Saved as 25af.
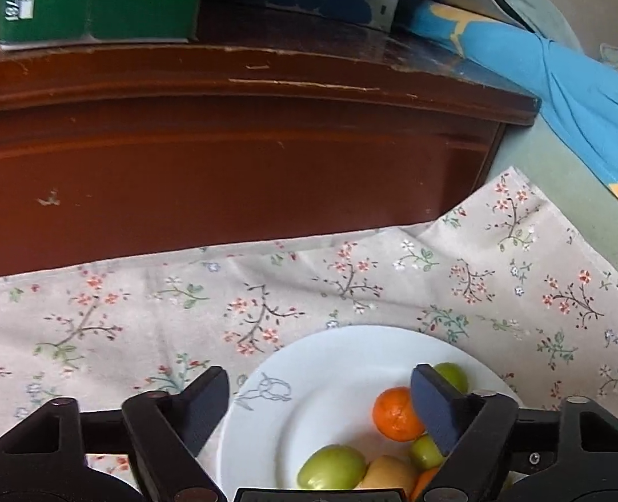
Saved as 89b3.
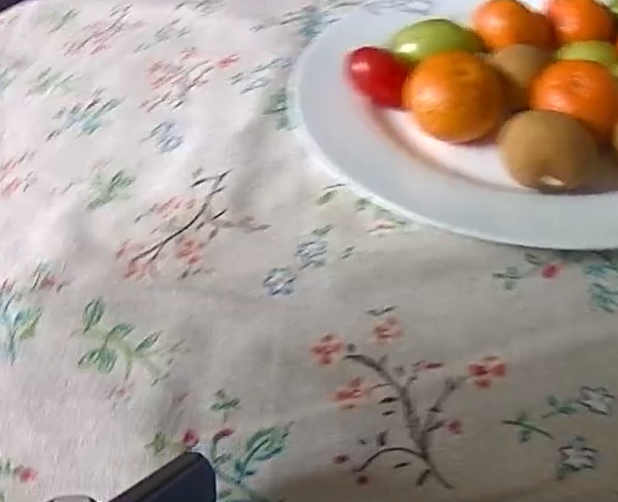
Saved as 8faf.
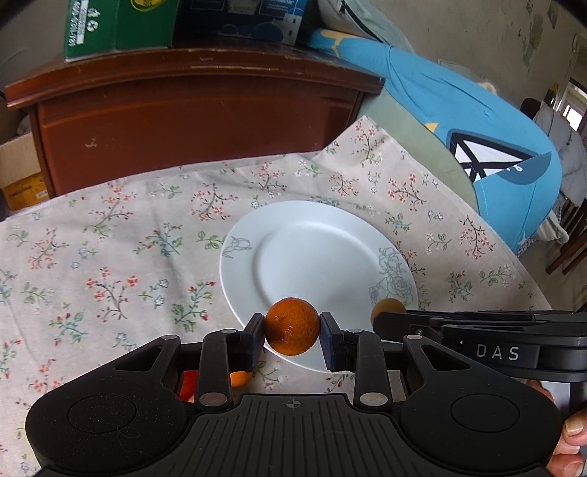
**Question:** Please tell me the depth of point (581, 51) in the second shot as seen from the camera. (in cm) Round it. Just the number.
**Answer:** 24

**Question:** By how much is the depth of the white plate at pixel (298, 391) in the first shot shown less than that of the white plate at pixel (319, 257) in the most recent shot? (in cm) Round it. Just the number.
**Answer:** 5

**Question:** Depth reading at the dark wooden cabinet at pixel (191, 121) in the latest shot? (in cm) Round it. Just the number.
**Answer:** 28

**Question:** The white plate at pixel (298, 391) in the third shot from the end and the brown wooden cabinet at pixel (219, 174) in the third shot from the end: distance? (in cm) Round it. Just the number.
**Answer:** 15

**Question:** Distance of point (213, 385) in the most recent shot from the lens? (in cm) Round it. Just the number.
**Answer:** 7

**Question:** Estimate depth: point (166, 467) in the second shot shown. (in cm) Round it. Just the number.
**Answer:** 12

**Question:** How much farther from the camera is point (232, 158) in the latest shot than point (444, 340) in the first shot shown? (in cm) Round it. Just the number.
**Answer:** 5

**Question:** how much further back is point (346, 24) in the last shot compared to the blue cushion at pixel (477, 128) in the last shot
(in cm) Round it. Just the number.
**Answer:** 10

